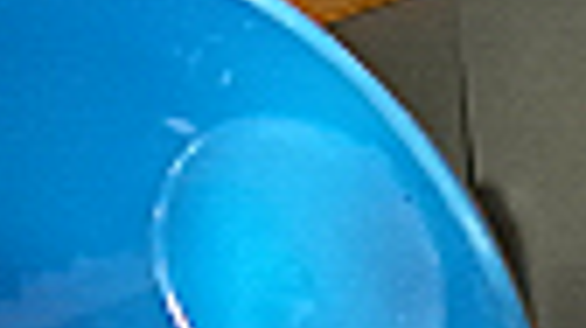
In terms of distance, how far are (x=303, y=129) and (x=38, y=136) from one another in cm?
6.6

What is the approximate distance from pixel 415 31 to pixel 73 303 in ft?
1.39

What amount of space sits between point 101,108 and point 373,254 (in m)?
0.07

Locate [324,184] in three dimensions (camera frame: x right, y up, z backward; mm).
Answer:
(8, -5, -153)

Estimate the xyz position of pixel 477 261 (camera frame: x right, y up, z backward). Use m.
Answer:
(0.028, -0.015, -0.092)

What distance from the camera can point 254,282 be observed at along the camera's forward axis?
0.17 m

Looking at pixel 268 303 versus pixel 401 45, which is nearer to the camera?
pixel 268 303

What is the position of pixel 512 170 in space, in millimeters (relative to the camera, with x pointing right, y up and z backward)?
(158, -4, -438)

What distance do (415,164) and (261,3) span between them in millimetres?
39

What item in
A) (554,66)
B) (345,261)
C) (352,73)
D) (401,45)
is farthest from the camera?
(401,45)

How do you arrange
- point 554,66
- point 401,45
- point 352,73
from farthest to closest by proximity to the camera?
point 401,45 → point 554,66 → point 352,73

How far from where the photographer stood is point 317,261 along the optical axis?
15.9 centimetres

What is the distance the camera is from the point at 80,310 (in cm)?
19.2

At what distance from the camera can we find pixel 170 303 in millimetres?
191

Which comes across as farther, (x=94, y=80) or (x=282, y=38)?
(x=94, y=80)

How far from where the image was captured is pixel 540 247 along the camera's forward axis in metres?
0.41

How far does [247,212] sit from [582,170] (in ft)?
1.05

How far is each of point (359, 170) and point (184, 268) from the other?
6.6cm

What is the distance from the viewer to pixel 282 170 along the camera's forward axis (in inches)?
6.25

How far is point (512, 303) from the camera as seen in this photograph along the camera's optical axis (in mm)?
91

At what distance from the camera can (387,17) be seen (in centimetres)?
56.5

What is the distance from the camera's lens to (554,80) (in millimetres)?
433

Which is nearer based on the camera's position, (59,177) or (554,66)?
(59,177)
